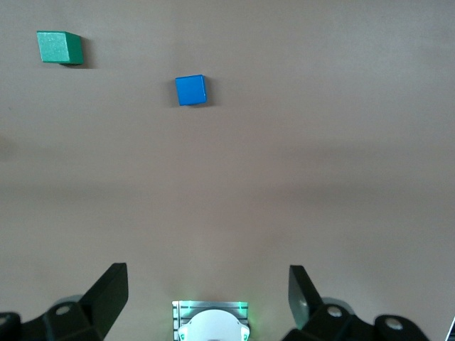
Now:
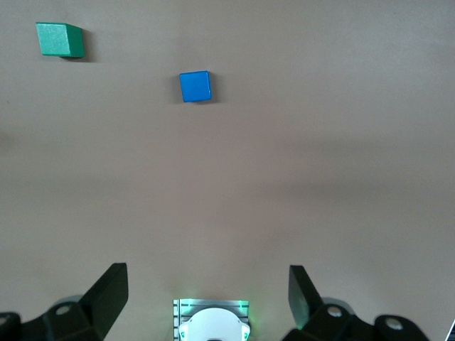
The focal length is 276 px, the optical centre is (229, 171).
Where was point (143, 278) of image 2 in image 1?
[142, 281]
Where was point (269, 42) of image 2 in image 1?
[262, 47]
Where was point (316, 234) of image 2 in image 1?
[313, 234]
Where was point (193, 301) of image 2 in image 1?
[193, 303]
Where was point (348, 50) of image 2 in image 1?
[339, 52]
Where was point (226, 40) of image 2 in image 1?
[220, 45]
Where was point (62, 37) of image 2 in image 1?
[61, 44]
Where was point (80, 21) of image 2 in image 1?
[79, 29]
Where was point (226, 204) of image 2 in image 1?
[223, 206]
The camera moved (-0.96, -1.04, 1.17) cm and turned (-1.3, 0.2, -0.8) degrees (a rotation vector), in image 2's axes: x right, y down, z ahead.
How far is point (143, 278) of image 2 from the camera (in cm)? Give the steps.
Match in image 1: (142, 281)
Lens distortion: small
Corrected for the turn = (142, 281) rotated by (1.3, -0.2, 0.8) degrees = (140, 273)
Shift in y = 273 − 278 = -5 px, too small to triangulate
Depth by eye ≈ 67.4 cm
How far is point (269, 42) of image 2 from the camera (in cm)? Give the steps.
Match in image 1: (262, 47)
Lens distortion: small
Corrected for the turn = (262, 47) rotated by (1.3, -0.2, 0.8) degrees = (263, 40)
Shift in x = 263 − 269 = -6 px, too small to triangulate
Depth by eye ≈ 50.4 cm
